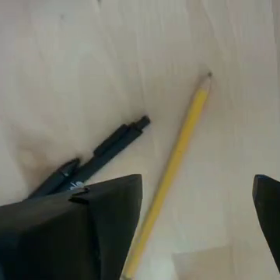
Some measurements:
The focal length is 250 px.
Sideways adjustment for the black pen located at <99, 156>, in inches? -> 2.2in to the left
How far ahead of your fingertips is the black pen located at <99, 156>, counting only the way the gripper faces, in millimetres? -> roughly 61mm
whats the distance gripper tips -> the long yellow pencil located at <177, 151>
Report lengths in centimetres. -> roughly 6.1cm
